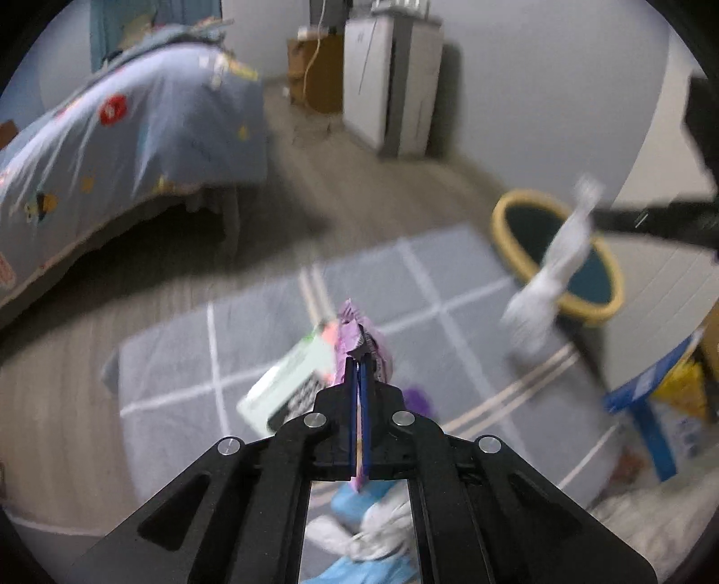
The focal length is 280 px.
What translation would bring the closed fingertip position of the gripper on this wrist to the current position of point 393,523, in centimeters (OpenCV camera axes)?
(2.4, 12.9, 1.9)

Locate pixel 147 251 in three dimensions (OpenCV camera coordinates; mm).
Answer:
(-641, -137, 644)

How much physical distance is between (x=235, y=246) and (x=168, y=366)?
1.484 feet

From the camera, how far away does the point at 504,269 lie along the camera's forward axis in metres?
0.332

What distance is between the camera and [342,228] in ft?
2.334

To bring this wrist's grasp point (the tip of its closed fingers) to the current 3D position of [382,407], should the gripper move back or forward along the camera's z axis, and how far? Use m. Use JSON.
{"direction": "back", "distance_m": 0.043}

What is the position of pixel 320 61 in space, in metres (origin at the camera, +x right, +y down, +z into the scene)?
(-0.203, -1.193, 1.017)

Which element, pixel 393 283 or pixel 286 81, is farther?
pixel 286 81

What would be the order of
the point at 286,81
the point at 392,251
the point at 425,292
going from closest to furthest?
the point at 425,292, the point at 392,251, the point at 286,81

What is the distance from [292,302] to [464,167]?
91.9 cm

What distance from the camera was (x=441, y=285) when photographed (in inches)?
12.45

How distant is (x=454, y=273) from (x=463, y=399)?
0.155 meters

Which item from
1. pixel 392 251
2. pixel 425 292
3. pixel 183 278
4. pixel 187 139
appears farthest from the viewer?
pixel 183 278

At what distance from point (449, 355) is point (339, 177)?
783mm

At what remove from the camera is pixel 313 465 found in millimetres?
65

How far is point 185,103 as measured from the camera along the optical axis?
36.3 centimetres

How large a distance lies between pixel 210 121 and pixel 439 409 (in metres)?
0.614

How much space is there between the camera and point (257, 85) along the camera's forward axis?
1.400ft

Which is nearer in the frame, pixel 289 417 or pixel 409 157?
pixel 289 417

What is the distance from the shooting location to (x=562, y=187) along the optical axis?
577mm

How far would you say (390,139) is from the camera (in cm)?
91.6

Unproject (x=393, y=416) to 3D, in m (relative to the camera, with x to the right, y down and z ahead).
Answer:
(0.010, 0.037, 0.079)

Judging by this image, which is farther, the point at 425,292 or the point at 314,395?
the point at 425,292

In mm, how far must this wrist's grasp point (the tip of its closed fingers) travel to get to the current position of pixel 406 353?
145

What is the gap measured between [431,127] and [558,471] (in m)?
1.197

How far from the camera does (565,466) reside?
184mm

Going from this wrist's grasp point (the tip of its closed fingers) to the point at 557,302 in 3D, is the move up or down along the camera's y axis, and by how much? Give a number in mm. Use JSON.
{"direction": "up", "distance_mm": 31}
